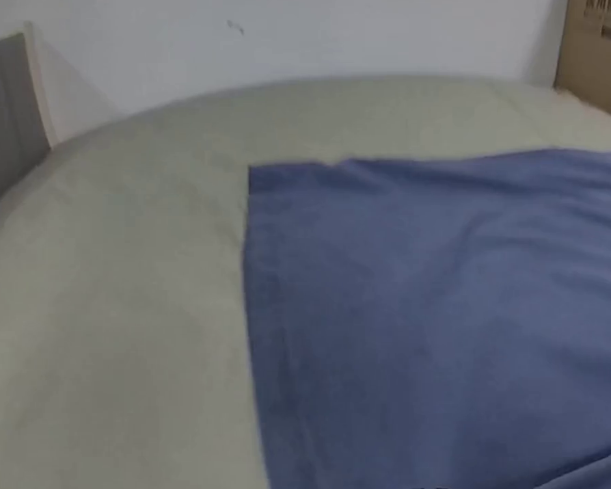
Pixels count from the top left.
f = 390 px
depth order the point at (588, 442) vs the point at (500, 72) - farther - the point at (500, 72)
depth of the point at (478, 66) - 1.00 metres
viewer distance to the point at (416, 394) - 0.18 metres
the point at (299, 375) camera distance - 0.21 metres
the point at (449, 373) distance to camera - 0.18 metres
